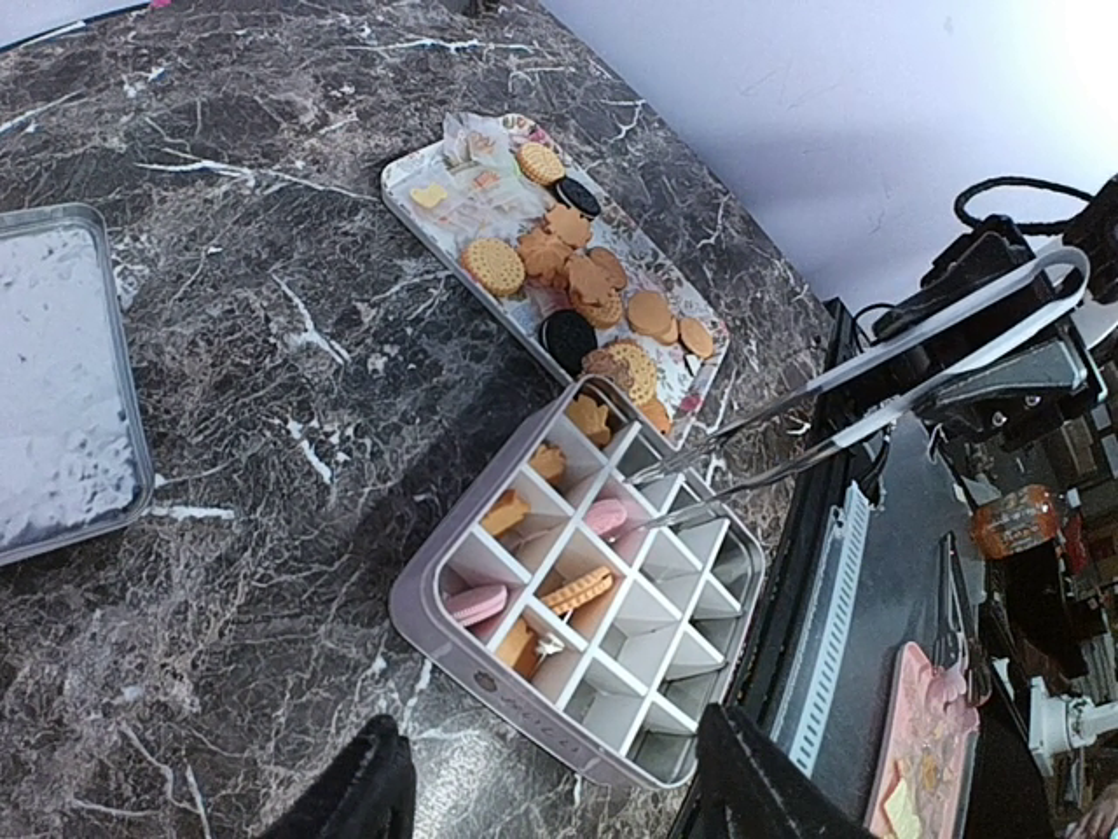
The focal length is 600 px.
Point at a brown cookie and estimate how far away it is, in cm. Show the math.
Location: (565, 222)
Opposite edges: (549, 212), (589, 240)
Size in the image = √((589 - 549)² + (240 - 212)²) = 49 px
Real size ≈ 4.0 cm
Distance = focal length · real size / size in the image = 600 · 4.0 / 49 = 49.0 cm
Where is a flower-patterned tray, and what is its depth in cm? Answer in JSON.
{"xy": [685, 376], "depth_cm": 50.3}
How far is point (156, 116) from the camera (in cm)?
30.8
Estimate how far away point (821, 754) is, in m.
0.417
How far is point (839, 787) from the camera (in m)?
0.414
